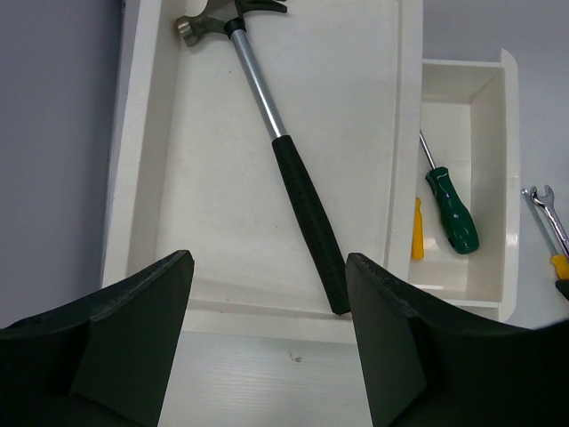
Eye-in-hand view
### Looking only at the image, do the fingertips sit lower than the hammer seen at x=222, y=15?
yes

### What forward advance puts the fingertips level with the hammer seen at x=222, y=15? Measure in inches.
7.4 inches

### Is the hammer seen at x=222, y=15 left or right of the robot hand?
left

